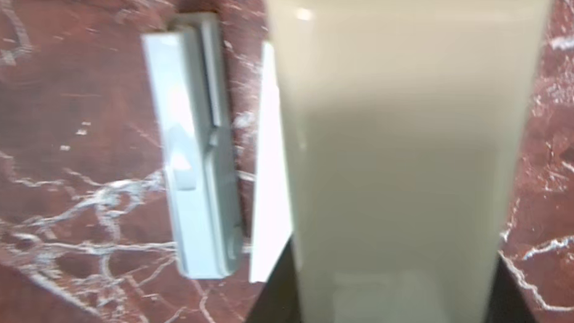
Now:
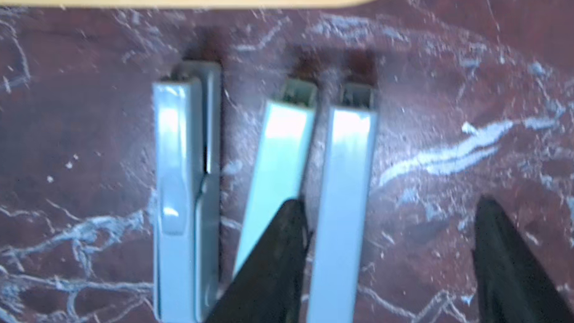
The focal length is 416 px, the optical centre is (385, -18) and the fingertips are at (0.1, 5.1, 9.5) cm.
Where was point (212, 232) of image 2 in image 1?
[230, 187]
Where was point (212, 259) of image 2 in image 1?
[233, 213]
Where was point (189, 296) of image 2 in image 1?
[212, 250]
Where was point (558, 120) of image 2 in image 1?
out of view
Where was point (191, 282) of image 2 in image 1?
[212, 236]
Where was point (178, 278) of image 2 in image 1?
[198, 233]
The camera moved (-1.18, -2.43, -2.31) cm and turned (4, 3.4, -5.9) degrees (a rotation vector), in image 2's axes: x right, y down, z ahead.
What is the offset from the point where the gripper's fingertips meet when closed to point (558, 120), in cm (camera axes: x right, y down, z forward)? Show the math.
Same point in image 1: out of view, so can't triangulate
Depth by eye ~ 26.3 cm
Right of the camera ~ 11.0 cm
Down from the camera ~ 8.1 cm
Offset = (right, down, depth) - fingertips = (11.0, 8.1, 26.3) - (0.1, 5.1, 9.5) = (10.9, 3.0, 16.8) cm
Would closing now pinch that exact spot? no
